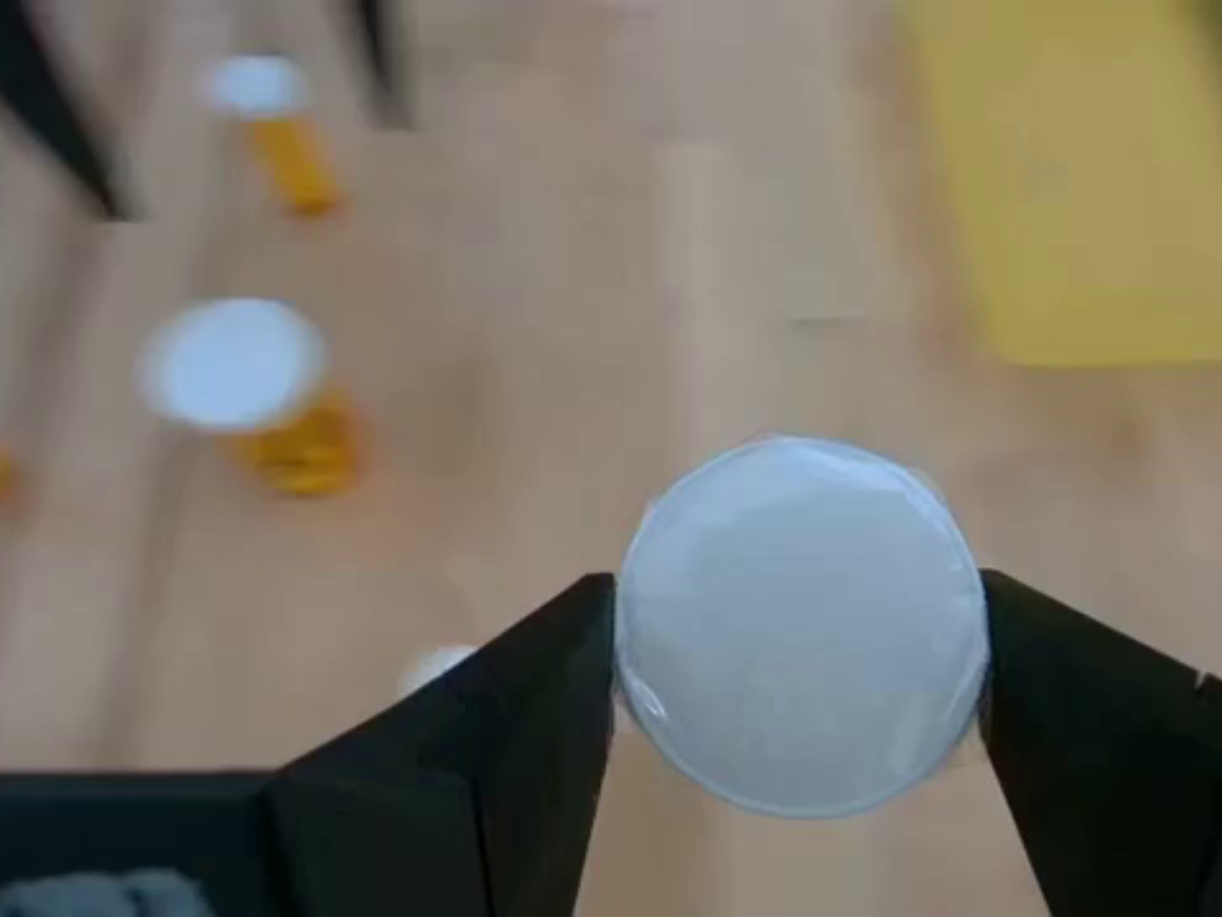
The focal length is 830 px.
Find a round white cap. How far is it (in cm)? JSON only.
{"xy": [800, 597], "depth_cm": 9.7}
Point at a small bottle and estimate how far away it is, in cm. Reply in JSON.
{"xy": [258, 85], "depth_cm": 29.7}
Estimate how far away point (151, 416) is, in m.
0.306
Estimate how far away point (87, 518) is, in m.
0.289
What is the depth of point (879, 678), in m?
0.095
